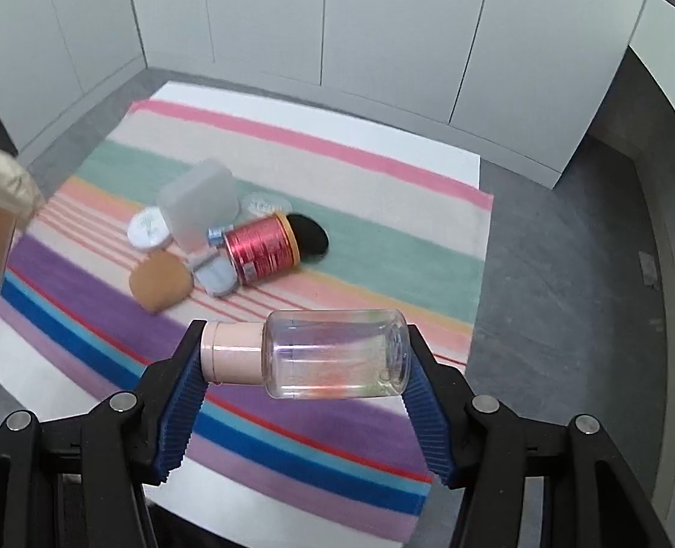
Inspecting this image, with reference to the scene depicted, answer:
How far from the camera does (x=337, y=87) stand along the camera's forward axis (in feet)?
3.87

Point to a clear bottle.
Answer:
(334,353)

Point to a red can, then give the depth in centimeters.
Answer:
[261, 250], 33.6 centimeters

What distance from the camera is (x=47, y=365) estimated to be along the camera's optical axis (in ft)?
0.96

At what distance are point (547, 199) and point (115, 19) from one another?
71.97 inches

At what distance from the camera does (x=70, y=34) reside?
2.953ft

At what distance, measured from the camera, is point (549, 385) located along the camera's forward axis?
808mm

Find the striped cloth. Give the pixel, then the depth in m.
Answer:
(359,215), 0.427 m

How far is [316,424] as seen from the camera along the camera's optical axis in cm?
30.7

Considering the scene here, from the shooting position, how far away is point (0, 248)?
0.14 metres

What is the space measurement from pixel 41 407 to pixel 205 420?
0.593 feet

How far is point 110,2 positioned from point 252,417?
1.60 meters

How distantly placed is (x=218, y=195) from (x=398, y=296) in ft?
0.69

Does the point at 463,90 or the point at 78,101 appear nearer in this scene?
the point at 463,90

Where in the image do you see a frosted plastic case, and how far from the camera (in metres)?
(198, 201), 0.340 metres

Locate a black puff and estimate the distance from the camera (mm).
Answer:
[310,234], 380 mm

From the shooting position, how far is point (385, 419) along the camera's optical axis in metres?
0.32

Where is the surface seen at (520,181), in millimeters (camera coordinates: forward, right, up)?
(1160, 645, 302)

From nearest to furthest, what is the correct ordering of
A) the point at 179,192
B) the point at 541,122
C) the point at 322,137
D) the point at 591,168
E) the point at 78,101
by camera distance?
the point at 179,192
the point at 322,137
the point at 541,122
the point at 78,101
the point at 591,168

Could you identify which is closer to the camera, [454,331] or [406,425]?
[406,425]

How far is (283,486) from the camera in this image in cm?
27.6

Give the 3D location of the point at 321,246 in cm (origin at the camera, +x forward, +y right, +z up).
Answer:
(38.6, -1.7, 2.9)

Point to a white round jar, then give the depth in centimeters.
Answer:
(147, 228), 37.1 centimeters
